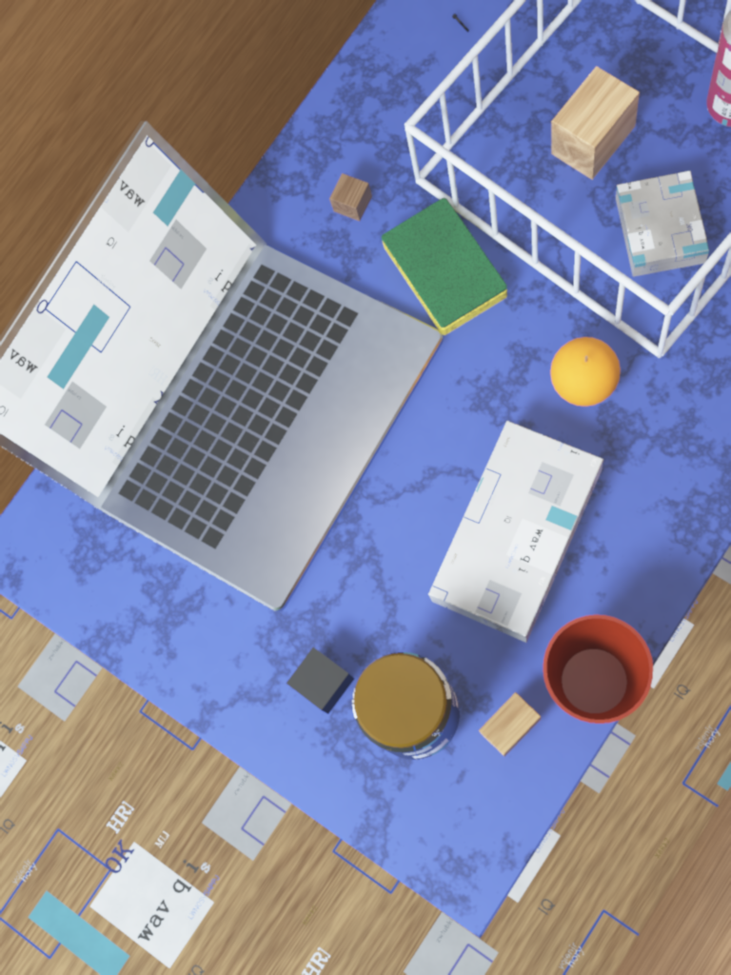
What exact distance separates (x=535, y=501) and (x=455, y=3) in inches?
21.27

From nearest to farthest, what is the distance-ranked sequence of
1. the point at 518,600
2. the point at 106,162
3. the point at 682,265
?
1. the point at 518,600
2. the point at 682,265
3. the point at 106,162

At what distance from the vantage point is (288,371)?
1.276m

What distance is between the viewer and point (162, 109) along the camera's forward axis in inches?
64.66

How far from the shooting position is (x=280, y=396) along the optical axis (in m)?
1.271

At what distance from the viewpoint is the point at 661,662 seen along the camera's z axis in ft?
6.349

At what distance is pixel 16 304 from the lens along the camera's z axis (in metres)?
1.601

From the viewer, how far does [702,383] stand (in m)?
1.234

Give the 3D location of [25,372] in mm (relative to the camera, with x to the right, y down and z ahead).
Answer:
(-295, -100, 1164)

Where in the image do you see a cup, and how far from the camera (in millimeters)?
[598, 668], 1177 millimeters

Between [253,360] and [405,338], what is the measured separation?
0.147 metres

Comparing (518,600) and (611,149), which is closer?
(518,600)

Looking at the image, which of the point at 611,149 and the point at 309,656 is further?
the point at 611,149

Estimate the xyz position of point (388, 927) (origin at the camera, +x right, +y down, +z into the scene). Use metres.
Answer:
(0.033, 0.621, 1.893)

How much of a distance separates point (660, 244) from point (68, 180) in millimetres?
702

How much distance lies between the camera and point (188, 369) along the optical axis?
1291 millimetres

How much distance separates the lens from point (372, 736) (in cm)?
106.5

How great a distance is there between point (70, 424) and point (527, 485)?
41.5 centimetres
